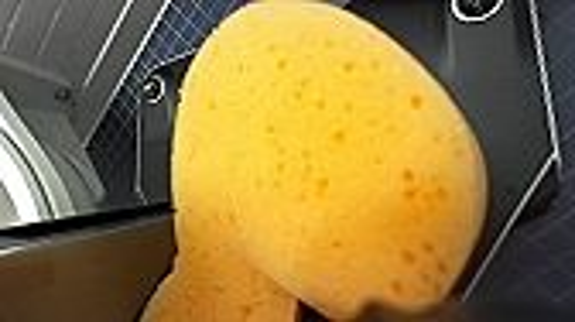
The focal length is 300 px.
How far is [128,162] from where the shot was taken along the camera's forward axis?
3.378ft

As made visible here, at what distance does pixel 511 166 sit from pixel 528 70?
0.361 feet

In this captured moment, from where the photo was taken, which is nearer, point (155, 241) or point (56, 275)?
point (56, 275)

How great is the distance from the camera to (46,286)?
0.116 meters

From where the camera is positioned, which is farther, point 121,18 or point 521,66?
point 121,18

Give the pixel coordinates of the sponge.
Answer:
[326,162]

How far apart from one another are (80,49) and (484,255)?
1081 millimetres

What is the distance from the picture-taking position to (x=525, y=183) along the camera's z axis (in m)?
0.332

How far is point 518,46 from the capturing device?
1.115ft

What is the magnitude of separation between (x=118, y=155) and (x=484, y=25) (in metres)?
1.077

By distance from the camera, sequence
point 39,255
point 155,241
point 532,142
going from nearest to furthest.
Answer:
point 39,255, point 155,241, point 532,142

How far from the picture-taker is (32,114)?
807 mm

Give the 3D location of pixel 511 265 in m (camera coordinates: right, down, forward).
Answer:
(0.406, 0.178, 0.519)

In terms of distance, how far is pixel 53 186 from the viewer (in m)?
0.559

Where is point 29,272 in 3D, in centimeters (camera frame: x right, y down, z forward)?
(-9.3, 4.1, 11.1)

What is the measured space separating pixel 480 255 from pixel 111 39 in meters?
1.074

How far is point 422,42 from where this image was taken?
15.14 inches

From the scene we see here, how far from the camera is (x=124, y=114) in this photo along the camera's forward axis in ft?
3.306
